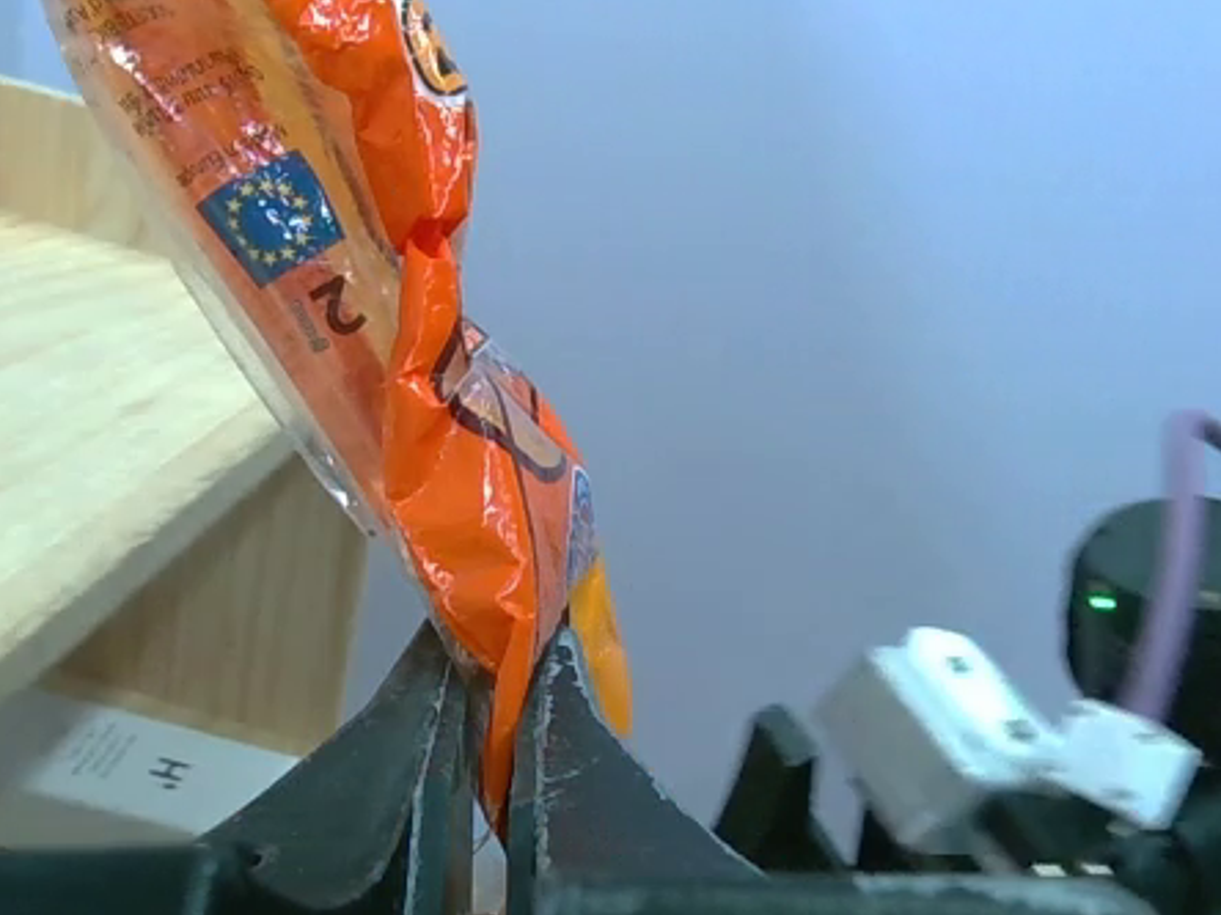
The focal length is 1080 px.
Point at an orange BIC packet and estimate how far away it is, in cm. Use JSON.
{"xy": [254, 48], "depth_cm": 10.5}
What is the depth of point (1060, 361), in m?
0.594
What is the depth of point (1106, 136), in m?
0.547
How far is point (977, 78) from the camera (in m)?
0.544
